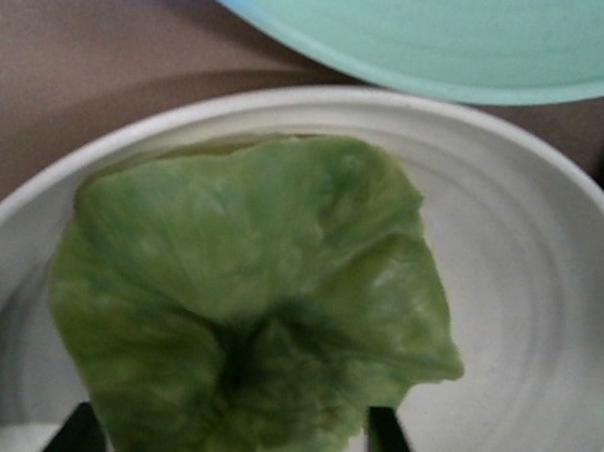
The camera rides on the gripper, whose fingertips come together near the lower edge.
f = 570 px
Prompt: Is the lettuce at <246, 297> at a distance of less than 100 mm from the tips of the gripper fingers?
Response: Yes.

